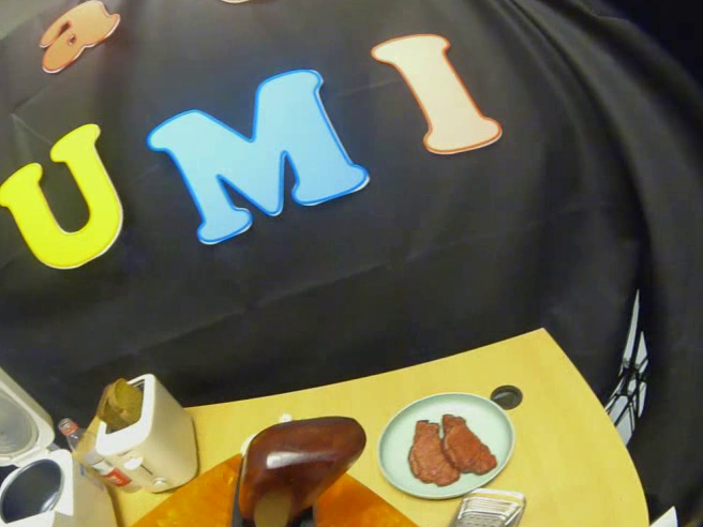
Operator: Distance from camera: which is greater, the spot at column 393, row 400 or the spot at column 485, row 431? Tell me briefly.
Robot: The spot at column 393, row 400 is deeper.
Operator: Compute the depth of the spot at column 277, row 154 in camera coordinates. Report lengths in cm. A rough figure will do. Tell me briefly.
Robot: Maybe 56 centimeters.
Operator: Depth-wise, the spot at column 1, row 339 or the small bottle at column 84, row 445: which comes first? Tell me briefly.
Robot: The small bottle at column 84, row 445 is nearer.
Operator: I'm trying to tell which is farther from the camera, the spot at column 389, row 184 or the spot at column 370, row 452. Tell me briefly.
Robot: The farther one is the spot at column 389, row 184.
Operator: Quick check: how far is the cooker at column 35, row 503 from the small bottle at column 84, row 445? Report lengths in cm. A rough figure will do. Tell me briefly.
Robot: It's about 21 centimeters.
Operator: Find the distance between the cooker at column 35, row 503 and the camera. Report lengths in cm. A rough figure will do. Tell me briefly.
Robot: 26 centimeters or so.
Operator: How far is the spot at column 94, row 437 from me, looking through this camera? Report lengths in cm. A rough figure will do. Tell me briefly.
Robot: Estimated at 39 centimeters.
